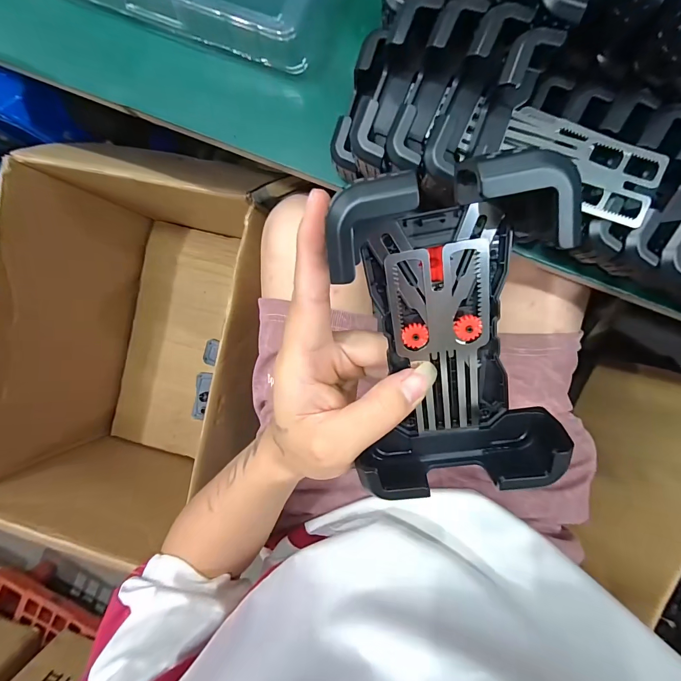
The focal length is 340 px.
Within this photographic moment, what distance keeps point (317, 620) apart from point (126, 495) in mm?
875

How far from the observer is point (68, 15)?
0.285 m

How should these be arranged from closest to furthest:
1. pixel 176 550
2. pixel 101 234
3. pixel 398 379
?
pixel 398 379 < pixel 176 550 < pixel 101 234

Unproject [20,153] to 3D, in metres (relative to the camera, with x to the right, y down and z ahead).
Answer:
(-0.468, -0.273, 0.492)

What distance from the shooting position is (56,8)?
0.284 metres

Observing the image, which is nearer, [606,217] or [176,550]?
[606,217]

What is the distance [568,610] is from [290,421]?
9.13 inches

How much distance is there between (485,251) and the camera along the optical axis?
0.139 meters

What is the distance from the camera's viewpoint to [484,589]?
258mm

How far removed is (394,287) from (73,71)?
375mm

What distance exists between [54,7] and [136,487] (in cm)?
98.1

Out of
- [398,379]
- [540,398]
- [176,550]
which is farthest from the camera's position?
[540,398]

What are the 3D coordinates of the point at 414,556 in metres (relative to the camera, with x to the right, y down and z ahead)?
(0.065, 0.188, 0.292)

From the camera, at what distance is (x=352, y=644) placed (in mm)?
233

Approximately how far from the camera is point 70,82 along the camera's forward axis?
1.001 ft

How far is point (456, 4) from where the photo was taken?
0.181 m

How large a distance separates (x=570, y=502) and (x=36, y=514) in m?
0.981

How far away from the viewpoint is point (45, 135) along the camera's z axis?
697 millimetres

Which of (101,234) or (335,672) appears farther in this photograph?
(101,234)

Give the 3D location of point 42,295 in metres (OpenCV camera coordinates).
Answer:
(-0.548, -0.082, 0.618)

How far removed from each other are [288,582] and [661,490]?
50.1 centimetres

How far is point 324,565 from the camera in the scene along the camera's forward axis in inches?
11.41

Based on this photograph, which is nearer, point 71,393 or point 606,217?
point 606,217
